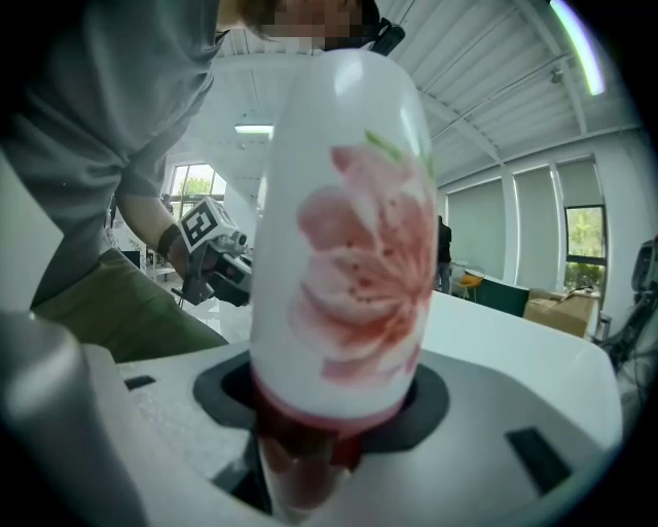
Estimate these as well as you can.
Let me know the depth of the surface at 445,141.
189.3 cm
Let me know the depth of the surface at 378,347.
4.9 cm
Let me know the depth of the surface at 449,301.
58.8 cm
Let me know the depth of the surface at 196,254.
18.6 cm
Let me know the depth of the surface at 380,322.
4.8 cm
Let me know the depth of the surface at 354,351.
4.8 cm
